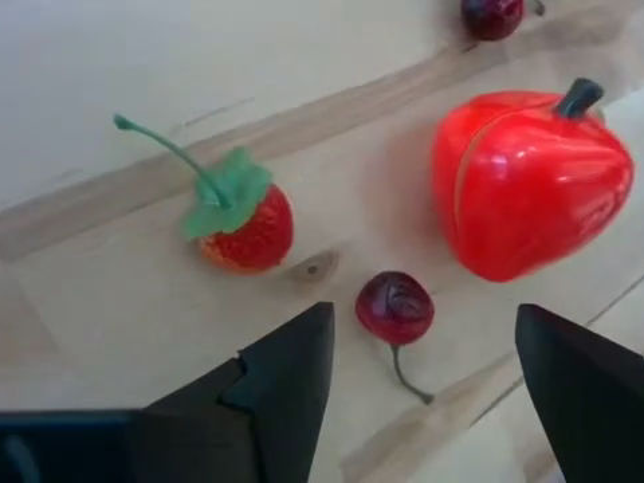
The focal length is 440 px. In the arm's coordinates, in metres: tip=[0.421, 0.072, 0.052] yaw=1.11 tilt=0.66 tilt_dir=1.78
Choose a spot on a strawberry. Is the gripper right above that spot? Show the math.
Strawberry: pixel (244, 220)
Spot straight below the gripper: (378, 311)
Gap right in the image ≈ -0.039 m
Gap up in the image ≈ 0.025 m
Image right, in the arm's axes = (cos(yaw), sin(yaw)) = (cos(1.11), sin(1.11)) = (0.445, 0.896)
Image up, in the arm's axes = (-sin(yaw), cos(yaw)) = (-0.896, 0.445)
Move = gap right × image right + gap up × image up = -0.039 × (0.445, 0.896) + 0.025 × (-0.896, 0.445) = (-0.040, -0.024) m
Target = tip + move = (0.421, 0.072) + (-0.040, -0.024) = (0.381, 0.048) m
Length of the move = √((-0.040)² + (-0.024)²) = 0.047 m
Lined up (within 0.02 m)? 0.047 ≥ 0.02, so no
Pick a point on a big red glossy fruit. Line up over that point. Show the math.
Big red glossy fruit: pixel (529, 181)
Spot straight below the gripper: (378, 311)
Gap right in the image ≈ 0.026 m
Gap up in the image ≈ 0.036 m
Image right, in the arm's axes = (cos(yaw), sin(yaw)) = (cos(1.11), sin(1.11)) = (0.445, 0.896)
Image up, in the arm's axes = (-sin(yaw), cos(yaw)) = (-0.896, 0.445)
Move = gap right × image right + gap up × image up = 0.026 × (0.445, 0.896) + 0.036 × (-0.896, 0.445) = (-0.021, 0.039) m
Target = tip + move = (0.421, 0.072) + (-0.021, 0.039) = (0.400, 0.111) m
Length of the move = √((-0.021)² + 0.039²) = 0.044 m
Lined up to begin with (within 0.02 m)? 0.044 ≥ 0.02, so no
